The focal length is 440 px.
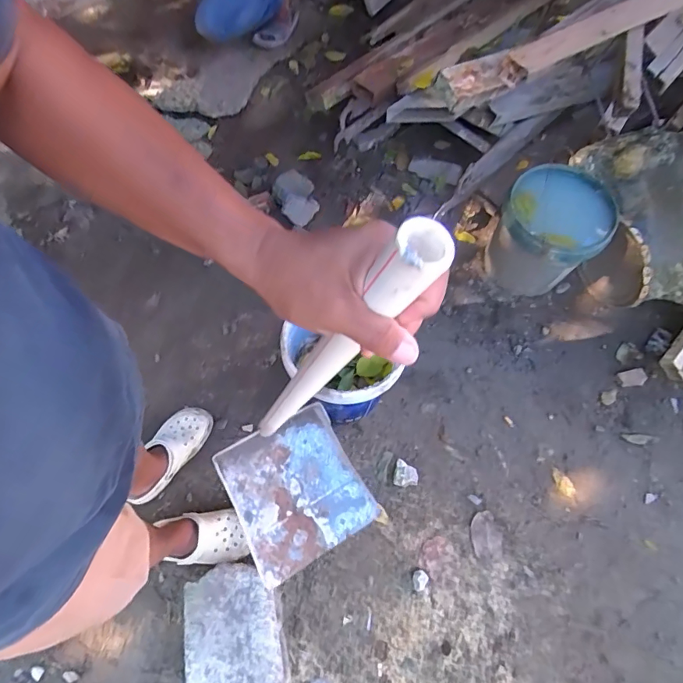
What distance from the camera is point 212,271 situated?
1.405 m

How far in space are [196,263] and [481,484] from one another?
3.534ft

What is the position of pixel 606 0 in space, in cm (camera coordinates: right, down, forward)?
(77.4, -99.8, 130.1)

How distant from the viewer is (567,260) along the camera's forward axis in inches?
48.67

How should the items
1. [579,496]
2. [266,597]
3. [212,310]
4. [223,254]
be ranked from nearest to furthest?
[223,254], [266,597], [579,496], [212,310]

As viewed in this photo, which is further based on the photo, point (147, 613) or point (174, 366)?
point (174, 366)

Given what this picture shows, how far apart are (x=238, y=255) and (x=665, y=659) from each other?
4.502 ft

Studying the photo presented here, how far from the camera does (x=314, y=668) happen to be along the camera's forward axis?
3.337 ft

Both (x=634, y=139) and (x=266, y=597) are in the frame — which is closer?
(x=266, y=597)

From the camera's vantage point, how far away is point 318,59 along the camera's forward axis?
5.656 feet

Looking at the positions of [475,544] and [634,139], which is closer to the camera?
[475,544]

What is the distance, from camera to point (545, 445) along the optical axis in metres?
1.264

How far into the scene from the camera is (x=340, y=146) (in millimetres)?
1630

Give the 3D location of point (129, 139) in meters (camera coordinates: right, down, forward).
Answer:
(-0.140, -0.133, 0.294)

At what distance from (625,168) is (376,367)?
36.91 inches

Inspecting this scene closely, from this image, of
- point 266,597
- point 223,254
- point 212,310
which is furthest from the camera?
point 212,310

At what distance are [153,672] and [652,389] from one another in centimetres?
152.3

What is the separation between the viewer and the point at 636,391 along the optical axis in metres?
1.338

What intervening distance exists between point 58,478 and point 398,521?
1001 mm

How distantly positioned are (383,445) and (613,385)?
73.1 cm

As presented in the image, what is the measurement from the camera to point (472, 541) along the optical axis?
1139mm

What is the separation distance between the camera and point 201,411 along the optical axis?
4.088 feet

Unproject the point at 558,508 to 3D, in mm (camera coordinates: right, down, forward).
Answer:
(582, 448, 1192)
